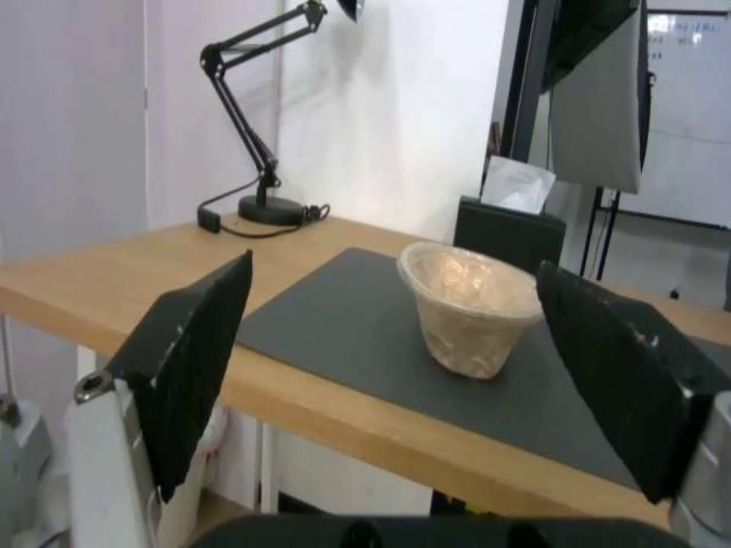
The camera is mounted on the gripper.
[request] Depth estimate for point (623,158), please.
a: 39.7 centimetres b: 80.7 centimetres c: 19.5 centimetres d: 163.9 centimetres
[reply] d
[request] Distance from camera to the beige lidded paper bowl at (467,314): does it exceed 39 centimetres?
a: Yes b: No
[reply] b
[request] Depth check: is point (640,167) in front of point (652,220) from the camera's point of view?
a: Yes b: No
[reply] a
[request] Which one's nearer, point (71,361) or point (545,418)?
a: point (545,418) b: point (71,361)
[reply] a
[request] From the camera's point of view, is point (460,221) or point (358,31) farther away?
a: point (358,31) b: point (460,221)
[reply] a
